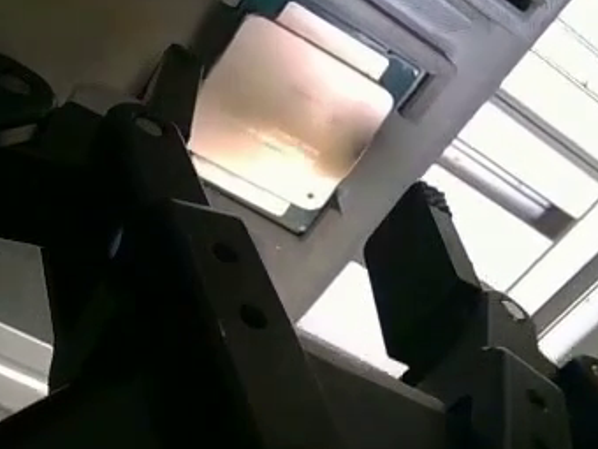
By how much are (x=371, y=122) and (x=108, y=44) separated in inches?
2.63

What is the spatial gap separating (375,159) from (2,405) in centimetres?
15.0

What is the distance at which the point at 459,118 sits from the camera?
0.184 meters

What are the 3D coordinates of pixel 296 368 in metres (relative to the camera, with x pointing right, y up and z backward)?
(0.000, -0.015, -0.076)

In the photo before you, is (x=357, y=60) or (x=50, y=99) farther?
(x=357, y=60)

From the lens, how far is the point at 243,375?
70mm

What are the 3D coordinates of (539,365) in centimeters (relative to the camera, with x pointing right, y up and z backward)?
(3.8, -2.2, -11.2)

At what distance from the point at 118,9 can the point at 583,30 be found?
120 millimetres

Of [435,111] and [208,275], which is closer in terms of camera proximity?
[208,275]

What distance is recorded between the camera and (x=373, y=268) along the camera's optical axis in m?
0.150

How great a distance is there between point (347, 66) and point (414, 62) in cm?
1.8

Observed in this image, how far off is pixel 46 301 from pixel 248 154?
84 mm

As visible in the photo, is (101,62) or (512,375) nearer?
(512,375)

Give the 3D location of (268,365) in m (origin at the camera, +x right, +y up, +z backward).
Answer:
(-0.003, -0.015, -0.074)

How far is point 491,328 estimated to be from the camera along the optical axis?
0.112 m

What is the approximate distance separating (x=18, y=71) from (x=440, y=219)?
0.084 metres

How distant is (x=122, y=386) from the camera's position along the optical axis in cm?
7.5

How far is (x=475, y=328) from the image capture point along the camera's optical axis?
0.115 meters

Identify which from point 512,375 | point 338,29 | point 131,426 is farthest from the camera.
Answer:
point 338,29

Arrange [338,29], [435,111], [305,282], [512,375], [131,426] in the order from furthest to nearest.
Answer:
1. [305,282]
2. [435,111]
3. [338,29]
4. [512,375]
5. [131,426]

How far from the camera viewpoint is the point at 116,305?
0.298 ft

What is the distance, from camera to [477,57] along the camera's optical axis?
17.5cm

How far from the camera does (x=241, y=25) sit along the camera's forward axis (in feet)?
0.501
